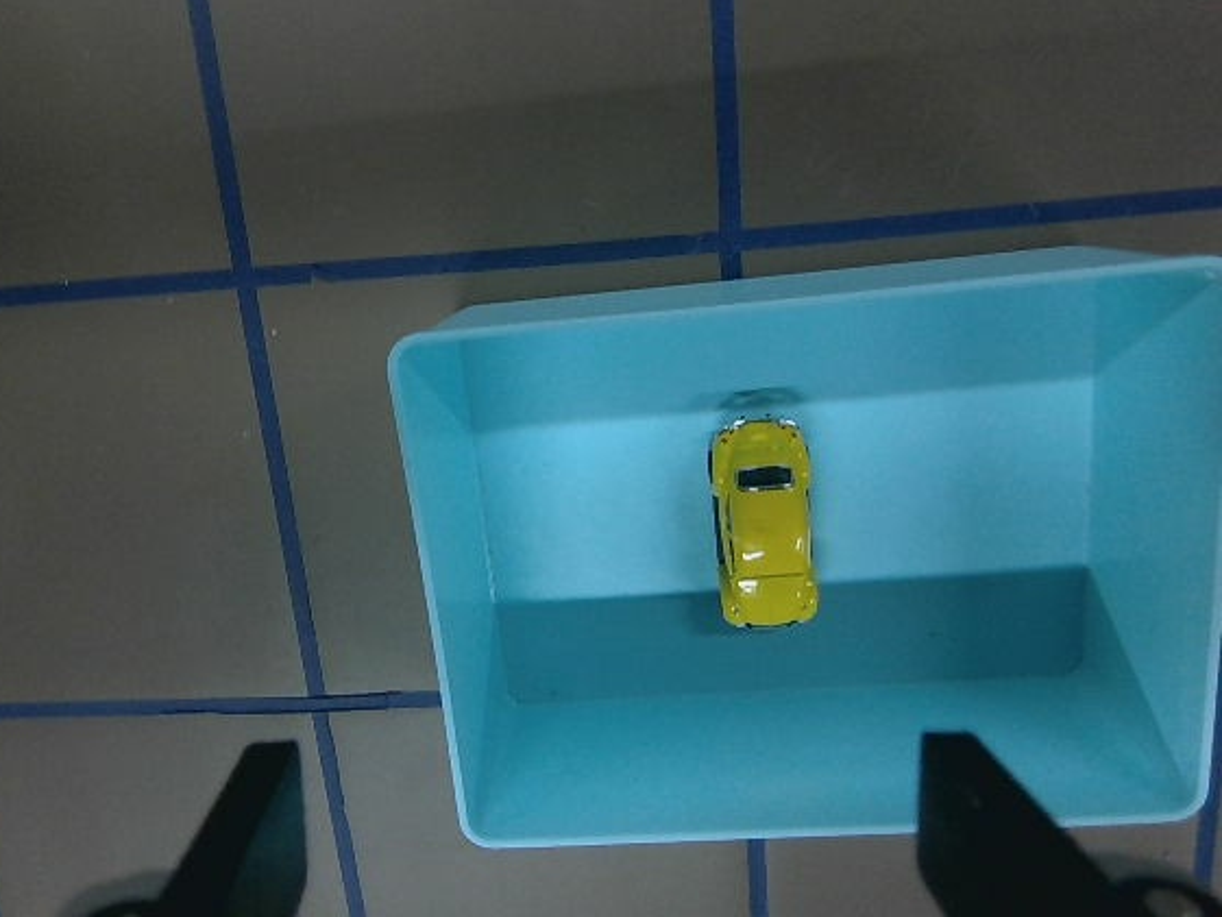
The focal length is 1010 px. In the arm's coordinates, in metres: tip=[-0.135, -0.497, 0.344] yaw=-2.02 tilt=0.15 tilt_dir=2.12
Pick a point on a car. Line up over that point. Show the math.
Car: pixel (759, 458)
Where the gripper would land: (611, 347)
Offset right in the image ≈ 0.070 m
Offset up in the image ≈ -0.048 m
Image right, in the arm's axes = (cos(yaw), sin(yaw)) = (cos(-2.02), sin(-2.02)) = (-0.434, -0.901)
Image up, in the arm's axes = (-sin(yaw), cos(yaw)) = (0.901, -0.434)
Move = offset right × image right + offset up × image up = 0.070 × (-0.434, -0.901) + (-0.048) × (0.901, -0.434) = (-0.074, -0.042) m
Target = tip + move = (-0.135, -0.497) + (-0.074, -0.042) = (-0.209, -0.539) m
Length of the move = √((-0.074)² + (-0.042)²) = 0.085 m
Lined up already (within 0.02 m)? 0.085 ≥ 0.02, so no
